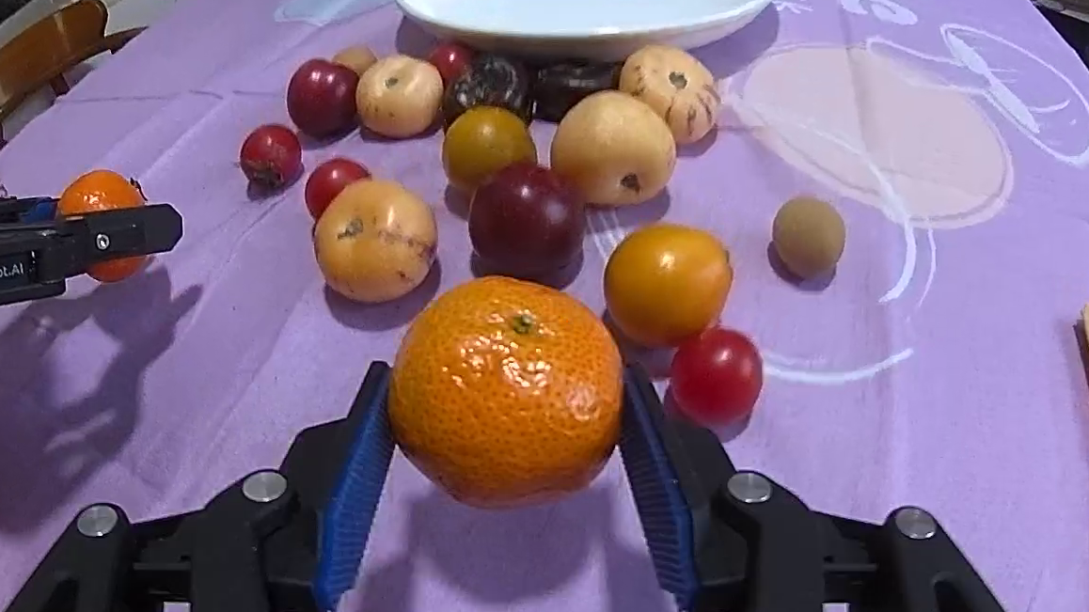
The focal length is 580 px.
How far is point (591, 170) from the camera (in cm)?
21.0
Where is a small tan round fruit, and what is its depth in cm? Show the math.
Position in the image: (609, 148)
Endpoints: (571, 110), (657, 192)
Span in the image = √((657 − 571)² + (192 − 110)²) = 119 px
Physical span ≈ 4.6 cm
Distance = focal length × physical span / span in the image = 580 × 4.6 / 119 = 22.4 cm
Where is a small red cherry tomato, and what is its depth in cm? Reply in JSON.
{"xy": [714, 368], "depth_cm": 15.0}
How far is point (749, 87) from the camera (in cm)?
28.0
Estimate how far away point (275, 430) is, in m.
0.18
